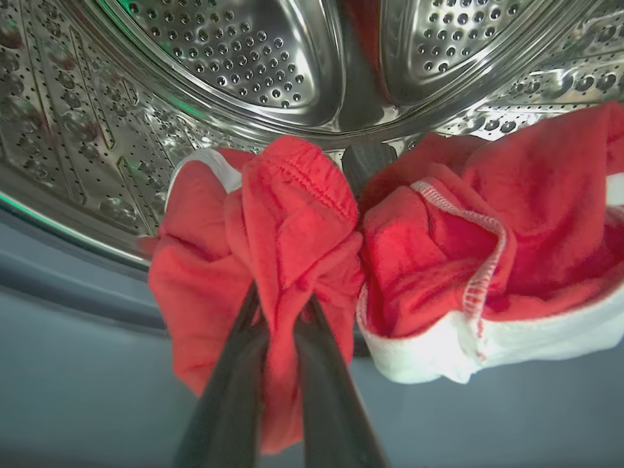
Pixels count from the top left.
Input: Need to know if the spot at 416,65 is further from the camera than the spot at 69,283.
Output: Yes.
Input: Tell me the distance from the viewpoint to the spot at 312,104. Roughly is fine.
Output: ~362 millimetres.
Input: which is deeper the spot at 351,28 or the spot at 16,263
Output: The spot at 351,28.
